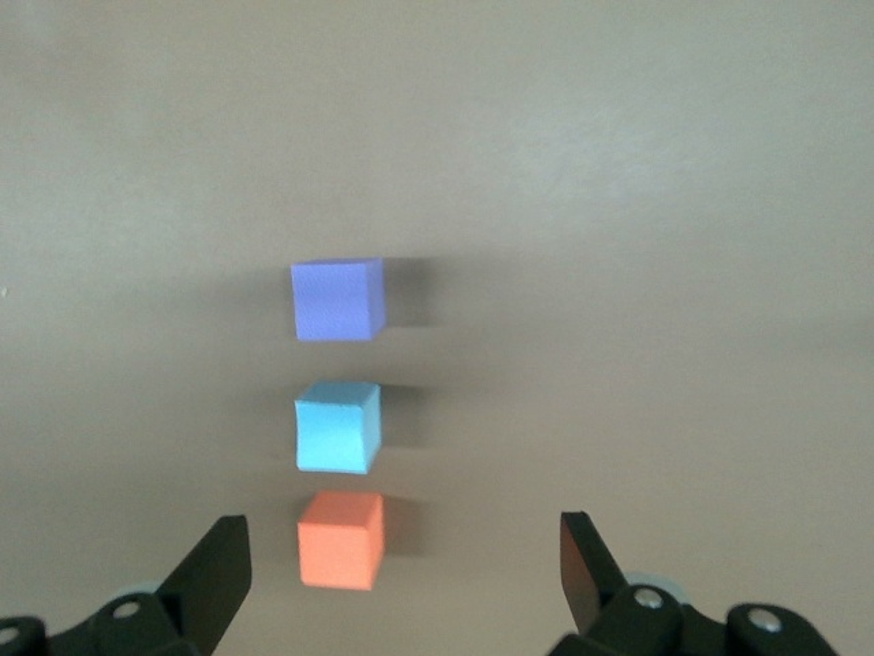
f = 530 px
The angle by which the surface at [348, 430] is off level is 4 degrees.
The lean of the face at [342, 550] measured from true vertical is 88 degrees.
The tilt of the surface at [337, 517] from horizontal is 89 degrees.
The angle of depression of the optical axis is 76 degrees.
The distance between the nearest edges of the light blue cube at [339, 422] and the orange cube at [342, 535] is 5.3 centimetres.
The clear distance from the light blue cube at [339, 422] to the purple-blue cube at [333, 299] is 4.9 centimetres.
